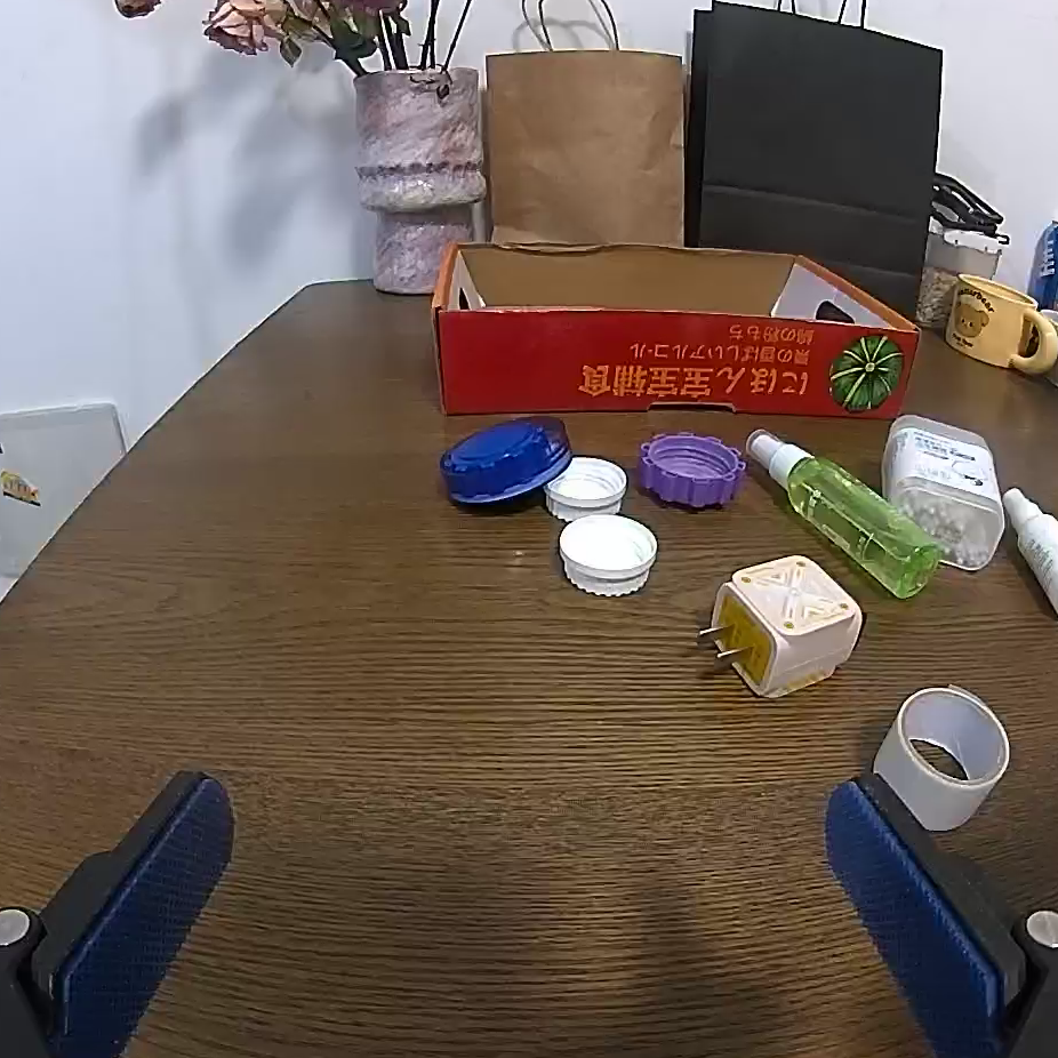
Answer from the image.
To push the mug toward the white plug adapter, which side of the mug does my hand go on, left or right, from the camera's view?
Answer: right
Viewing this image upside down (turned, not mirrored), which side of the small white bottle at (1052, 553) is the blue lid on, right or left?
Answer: right
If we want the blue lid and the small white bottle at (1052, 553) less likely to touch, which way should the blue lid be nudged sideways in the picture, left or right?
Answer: left
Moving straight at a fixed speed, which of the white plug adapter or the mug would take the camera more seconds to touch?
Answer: the mug
